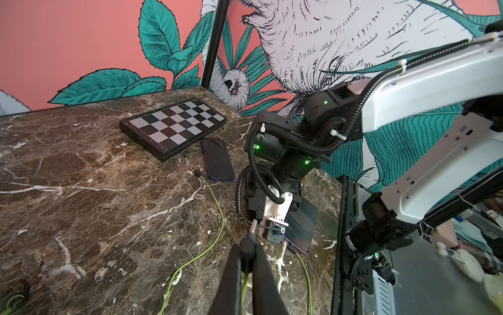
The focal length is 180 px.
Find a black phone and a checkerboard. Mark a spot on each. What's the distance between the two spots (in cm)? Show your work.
Black phone: pixel (219, 165), depth ≈ 47.2 cm
Checkerboard: pixel (166, 129), depth ≈ 46.2 cm
Offset in the image plane ≈ 16.2 cm
Depth offset = 47.2 - 46.2 = 1.0 cm
Total distance = √(offset in the image plane² + depth offset²) = √(16.2² + 1.0²) = 16.2 cm
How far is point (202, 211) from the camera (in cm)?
36.6
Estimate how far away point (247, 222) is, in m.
0.381
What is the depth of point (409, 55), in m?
0.495
